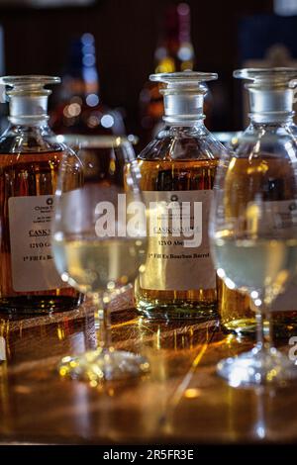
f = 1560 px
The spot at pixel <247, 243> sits 43.8 in from the camera.
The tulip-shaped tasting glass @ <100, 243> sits 44.2 in from the camera.
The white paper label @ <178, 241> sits 49.2 in from the camera.
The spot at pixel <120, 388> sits 42.9 in from the camera.
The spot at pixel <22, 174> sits 50.8 in from the camera.
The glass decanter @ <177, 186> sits 49.5 in from the camera.
